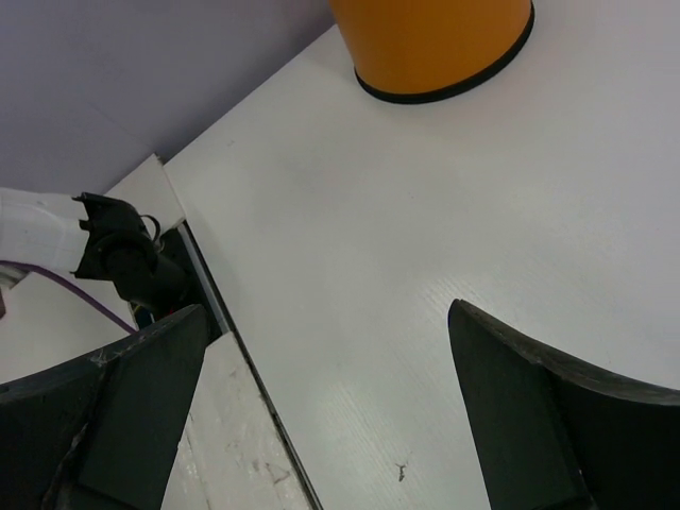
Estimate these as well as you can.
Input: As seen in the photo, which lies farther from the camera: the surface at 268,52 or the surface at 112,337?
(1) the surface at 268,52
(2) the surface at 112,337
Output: 1
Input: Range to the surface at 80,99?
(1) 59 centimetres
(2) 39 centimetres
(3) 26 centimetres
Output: 1
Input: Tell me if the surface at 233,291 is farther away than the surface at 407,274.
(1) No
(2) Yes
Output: 2
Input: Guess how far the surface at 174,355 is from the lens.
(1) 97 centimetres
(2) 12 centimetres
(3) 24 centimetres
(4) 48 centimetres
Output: 2
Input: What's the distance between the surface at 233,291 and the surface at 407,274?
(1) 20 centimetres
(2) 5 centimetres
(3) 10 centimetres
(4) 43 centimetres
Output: 1
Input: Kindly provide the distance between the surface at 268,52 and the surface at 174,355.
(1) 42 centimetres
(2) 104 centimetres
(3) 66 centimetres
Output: 3
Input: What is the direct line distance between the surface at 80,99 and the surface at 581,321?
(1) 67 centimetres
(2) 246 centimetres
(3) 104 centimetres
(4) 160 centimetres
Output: 1
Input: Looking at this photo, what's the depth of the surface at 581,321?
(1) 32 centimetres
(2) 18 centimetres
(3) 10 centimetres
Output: 1
